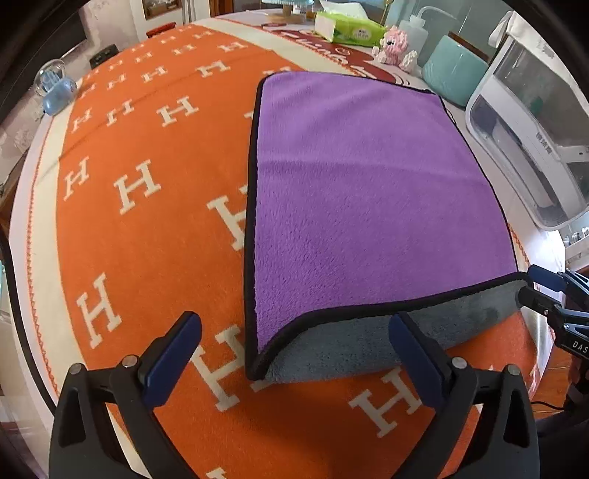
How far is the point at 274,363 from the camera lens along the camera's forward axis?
11.3 cm

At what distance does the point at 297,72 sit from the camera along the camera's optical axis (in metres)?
0.23

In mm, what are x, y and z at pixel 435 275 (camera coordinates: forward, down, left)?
(152, 20, -112)

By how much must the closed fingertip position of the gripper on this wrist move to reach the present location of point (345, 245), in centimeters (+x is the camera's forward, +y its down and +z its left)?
(2.4, -3.8, -3.6)

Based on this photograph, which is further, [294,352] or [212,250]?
[212,250]

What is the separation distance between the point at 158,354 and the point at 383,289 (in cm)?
13.8

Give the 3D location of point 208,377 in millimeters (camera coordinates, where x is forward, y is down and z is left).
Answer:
(122, 82, 55)

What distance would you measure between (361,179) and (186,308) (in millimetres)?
165

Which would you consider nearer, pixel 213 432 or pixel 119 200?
pixel 213 432

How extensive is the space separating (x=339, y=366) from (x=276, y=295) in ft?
0.19

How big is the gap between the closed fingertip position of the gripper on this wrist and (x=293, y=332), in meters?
0.02

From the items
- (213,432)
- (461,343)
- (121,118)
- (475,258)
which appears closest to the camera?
(213,432)

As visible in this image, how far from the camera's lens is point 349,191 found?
17.0cm

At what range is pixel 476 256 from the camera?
0.16 metres

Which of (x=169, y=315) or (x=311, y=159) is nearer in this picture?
(x=169, y=315)

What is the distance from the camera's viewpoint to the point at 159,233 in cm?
15.2

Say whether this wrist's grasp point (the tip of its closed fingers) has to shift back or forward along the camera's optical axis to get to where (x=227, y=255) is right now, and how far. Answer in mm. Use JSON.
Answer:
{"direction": "forward", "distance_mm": 20}

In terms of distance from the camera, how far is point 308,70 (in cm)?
24.7

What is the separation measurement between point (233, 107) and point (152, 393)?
0.25 meters

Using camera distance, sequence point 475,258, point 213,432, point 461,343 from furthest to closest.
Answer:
1. point 475,258
2. point 461,343
3. point 213,432

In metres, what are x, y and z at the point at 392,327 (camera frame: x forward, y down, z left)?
(0.105, 0.041, -0.052)

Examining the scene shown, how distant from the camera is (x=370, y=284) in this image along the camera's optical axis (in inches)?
5.76

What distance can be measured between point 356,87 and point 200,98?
194 millimetres

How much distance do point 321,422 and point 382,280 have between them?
0.11 metres

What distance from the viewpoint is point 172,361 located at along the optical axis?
7.6 centimetres

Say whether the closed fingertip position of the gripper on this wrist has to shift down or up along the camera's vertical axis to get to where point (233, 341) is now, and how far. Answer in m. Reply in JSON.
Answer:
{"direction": "down", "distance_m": 0.024}

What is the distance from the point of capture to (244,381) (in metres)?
0.12
